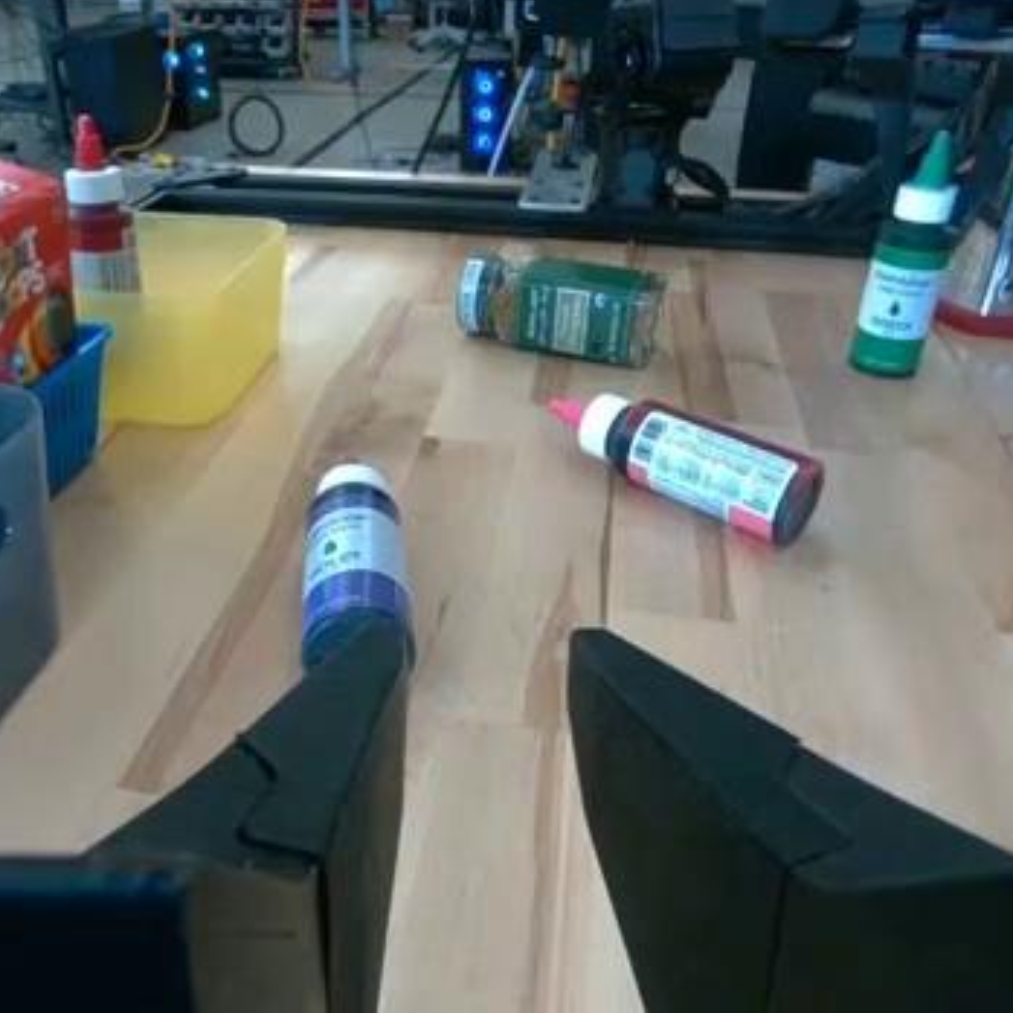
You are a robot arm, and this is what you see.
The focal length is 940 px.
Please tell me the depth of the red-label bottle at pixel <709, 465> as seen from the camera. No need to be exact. Roughly 388 mm.
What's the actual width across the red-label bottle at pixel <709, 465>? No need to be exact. Roughly 35 mm.
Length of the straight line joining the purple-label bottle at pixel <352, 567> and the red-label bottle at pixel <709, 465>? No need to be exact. Roughly 172 mm.
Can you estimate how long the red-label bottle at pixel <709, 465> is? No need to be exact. Roughly 123 mm.
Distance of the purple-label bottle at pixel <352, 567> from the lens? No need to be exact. Roughly 299 mm.
